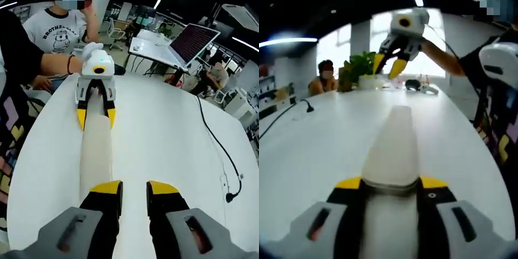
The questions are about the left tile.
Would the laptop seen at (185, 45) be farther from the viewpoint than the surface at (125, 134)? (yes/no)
yes

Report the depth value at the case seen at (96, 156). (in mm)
209 millimetres

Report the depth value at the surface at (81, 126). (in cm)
27.0 centimetres

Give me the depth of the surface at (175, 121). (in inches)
15.1 inches

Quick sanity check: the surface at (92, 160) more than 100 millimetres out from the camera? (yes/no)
yes

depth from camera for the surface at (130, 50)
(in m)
0.380 metres

